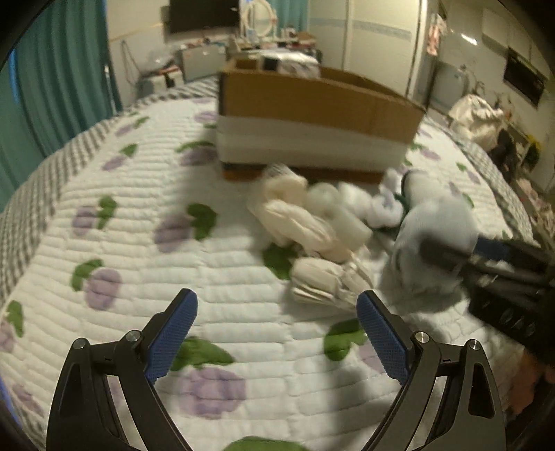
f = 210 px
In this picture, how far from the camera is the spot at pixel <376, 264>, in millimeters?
167 mm

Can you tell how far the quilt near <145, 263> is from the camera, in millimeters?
166 mm

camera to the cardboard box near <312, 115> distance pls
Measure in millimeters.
160 mm

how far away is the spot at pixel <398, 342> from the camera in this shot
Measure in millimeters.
66 mm

